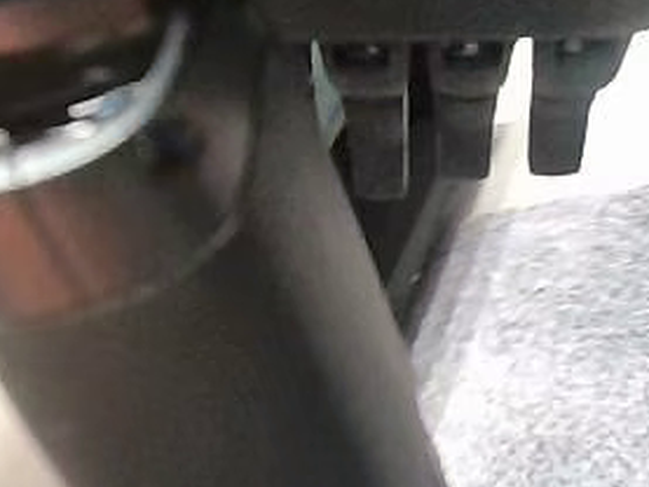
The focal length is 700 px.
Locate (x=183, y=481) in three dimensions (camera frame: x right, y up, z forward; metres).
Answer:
(-0.014, -0.023, 0.073)

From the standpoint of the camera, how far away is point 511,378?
60.3cm

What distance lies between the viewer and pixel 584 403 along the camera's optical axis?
0.541 m

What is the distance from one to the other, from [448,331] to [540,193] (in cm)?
17.2

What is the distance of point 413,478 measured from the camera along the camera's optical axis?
0.285ft

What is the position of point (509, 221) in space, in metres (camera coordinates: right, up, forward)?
(0.192, 0.025, 0.723)

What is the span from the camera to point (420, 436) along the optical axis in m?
0.092

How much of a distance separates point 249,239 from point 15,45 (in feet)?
0.074

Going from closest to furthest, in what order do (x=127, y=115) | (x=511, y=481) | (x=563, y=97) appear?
(x=127, y=115) < (x=563, y=97) < (x=511, y=481)

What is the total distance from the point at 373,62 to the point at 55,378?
79mm

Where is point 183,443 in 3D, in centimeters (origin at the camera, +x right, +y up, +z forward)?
(-1.3, -1.9, 7.0)

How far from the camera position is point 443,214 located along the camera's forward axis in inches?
30.05

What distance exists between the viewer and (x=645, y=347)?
0.531m

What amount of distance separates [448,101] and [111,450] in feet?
0.316

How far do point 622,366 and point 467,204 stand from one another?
29.1 centimetres

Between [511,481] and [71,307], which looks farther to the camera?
[511,481]

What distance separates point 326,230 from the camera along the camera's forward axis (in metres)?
0.070

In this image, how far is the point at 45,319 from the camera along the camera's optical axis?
0.199 feet

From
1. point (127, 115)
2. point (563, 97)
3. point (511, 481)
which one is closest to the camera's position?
point (127, 115)

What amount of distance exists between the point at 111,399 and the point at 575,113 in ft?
0.304

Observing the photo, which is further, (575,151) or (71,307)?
(575,151)

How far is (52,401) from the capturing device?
0.219ft

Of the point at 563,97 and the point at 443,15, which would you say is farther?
the point at 563,97
